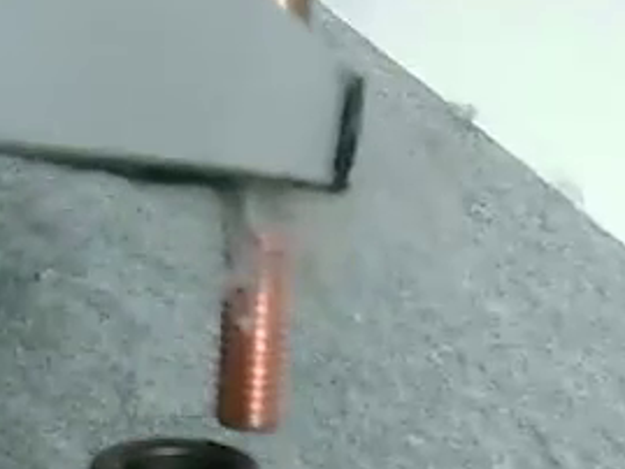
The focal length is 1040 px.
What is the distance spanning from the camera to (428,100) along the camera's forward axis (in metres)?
0.520

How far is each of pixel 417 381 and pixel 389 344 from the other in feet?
0.056

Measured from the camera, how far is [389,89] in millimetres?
511

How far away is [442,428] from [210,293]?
0.279 ft

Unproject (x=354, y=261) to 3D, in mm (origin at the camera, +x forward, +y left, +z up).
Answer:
(383, -15, -10)

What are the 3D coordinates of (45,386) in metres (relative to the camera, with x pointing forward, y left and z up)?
(0.268, 0.070, -0.040)

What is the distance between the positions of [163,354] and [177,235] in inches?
2.30

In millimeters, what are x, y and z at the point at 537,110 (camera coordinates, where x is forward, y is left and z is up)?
(505, -104, 57)

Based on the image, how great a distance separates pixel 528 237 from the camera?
46.0 centimetres

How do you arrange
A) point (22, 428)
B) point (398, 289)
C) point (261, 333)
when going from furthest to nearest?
1. point (398, 289)
2. point (22, 428)
3. point (261, 333)

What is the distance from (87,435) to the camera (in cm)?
26.1

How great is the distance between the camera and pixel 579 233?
0.483 m

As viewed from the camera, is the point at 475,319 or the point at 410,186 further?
the point at 410,186

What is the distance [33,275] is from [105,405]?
0.050 metres

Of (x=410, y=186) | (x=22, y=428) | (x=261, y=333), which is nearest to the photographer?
(x=261, y=333)

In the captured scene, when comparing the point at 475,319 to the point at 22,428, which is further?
the point at 475,319

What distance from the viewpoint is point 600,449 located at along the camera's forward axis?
36.2cm

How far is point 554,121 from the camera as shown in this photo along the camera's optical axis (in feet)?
1.647

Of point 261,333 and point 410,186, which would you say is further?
point 410,186

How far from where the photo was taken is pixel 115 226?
1.097ft

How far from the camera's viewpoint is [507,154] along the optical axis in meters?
0.513

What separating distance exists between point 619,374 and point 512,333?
0.154 ft

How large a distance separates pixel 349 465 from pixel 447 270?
0.129 m
